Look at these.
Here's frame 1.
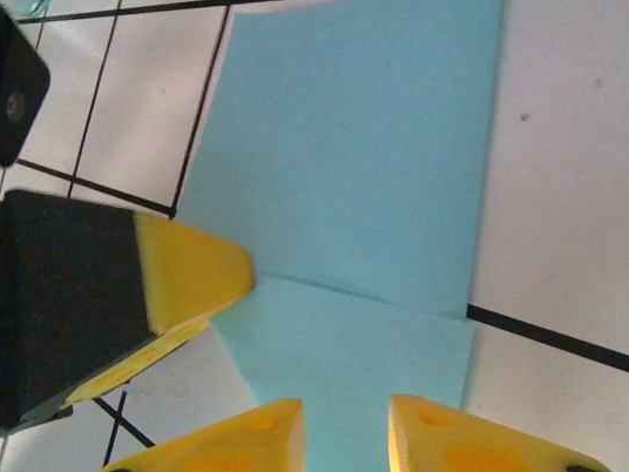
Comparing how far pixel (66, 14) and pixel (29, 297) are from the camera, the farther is pixel (66, 14).
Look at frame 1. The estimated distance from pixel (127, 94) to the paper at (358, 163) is 15.9 centimeters.
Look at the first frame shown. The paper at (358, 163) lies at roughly 16.0 centimeters from the camera.
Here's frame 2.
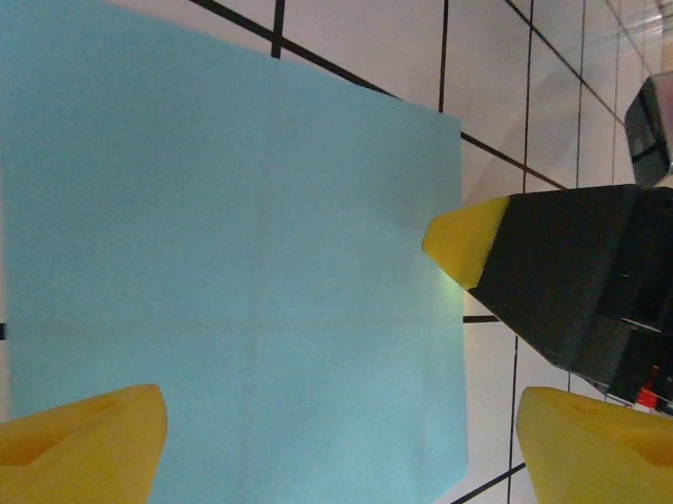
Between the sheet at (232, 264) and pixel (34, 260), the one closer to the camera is pixel (34, 260).
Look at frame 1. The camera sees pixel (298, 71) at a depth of 18.3 centimeters.
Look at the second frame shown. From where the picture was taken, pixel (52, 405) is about 10.2 centimeters away.
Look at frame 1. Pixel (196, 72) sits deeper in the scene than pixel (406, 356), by 8.3 centimeters.
